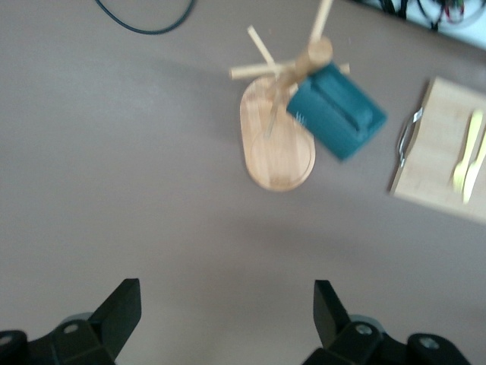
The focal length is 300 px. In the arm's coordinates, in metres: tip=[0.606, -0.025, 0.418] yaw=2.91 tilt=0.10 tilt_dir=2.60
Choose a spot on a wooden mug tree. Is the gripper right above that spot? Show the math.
Wooden mug tree: at (279, 148)
Going straight down, the gripper lands at: (219, 192)
Offset right in the image ≈ 0.117 m
Offset up in the image ≈ 0.083 m
Image right, in the arm's axes = (cos(yaw), sin(yaw)) = (cos(2.91), sin(2.91)) = (-0.973, 0.230)
Image up, in the arm's axes = (-sin(yaw), cos(yaw)) = (-0.230, -0.973)
Move = offset right · image right + offset up · image up = 0.117 · (-0.973, 0.230) + 0.083 · (-0.230, -0.973) = (-0.133, -0.054) m
New position = tip + move = (0.606, -0.025) + (-0.133, -0.054) = (0.473, -0.079) m
Distance to move = √((-0.133)² + (-0.054)²) = 0.144 m
Lined up (within 0.02 m)? 0.144 ≥ 0.02, so no
